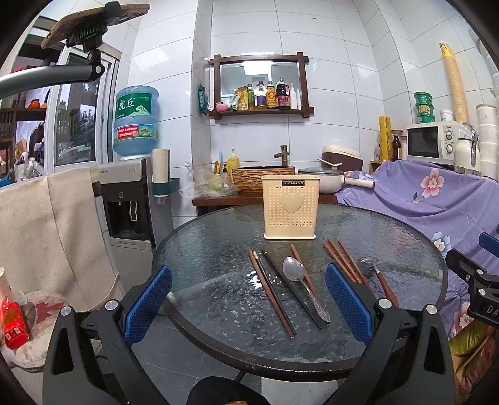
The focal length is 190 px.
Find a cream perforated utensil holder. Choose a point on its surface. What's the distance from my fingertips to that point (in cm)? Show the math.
Where the fingertips would meet: at (248, 259), depth ≈ 13.1 cm
Cream perforated utensil holder: at (289, 207), depth ≈ 45.5 cm
Ahead = object depth - fingertip depth = 45.5 - 13.1 = 32.4 cm
Right of the fingertips ≈ 9.8 cm
Down from the fingertips ≈ -4.1 cm
Distance = sqrt(ahead^2 + right^2 + down^2) = sqrt(32.4^2 + 9.8^2 + (-4.1)^2) = 34.1 cm
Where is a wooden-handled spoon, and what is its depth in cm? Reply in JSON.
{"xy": [378, 274], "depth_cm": 26.6}
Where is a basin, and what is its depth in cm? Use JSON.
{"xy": [249, 179], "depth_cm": 103.7}
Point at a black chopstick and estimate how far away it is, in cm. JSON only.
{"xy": [291, 289], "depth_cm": 28.5}
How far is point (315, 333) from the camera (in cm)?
19.3
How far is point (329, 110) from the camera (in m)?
1.264
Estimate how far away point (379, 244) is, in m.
0.405
